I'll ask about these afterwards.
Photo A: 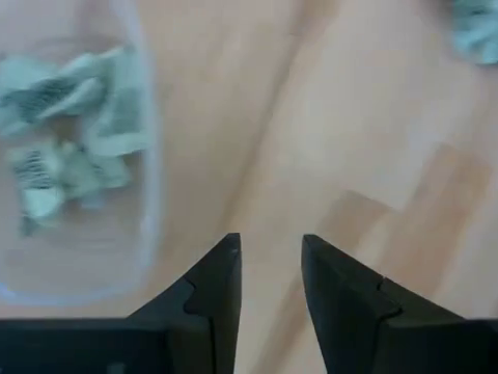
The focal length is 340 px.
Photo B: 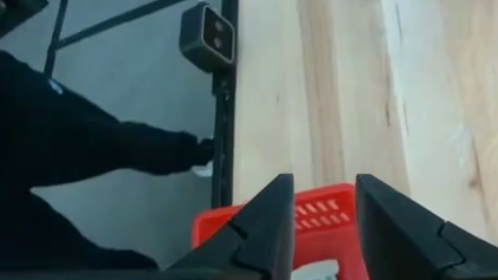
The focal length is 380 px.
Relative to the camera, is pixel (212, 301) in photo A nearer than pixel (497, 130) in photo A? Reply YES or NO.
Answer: YES
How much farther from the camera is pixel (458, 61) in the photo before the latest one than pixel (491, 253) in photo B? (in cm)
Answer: 13.8 cm
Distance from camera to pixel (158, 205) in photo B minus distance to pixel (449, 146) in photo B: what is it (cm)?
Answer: about 114.9 cm
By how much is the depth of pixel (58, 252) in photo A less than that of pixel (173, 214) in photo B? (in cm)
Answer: 116.3 cm
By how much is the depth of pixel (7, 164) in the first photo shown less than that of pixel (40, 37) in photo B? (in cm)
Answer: 218.0 cm
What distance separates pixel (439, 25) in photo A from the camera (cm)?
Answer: about 19.6 cm
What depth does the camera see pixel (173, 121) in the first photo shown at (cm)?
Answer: about 19.0 cm
